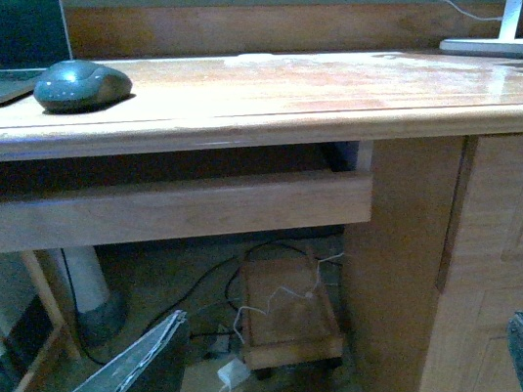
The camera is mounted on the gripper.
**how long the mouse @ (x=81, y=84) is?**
7.9 cm

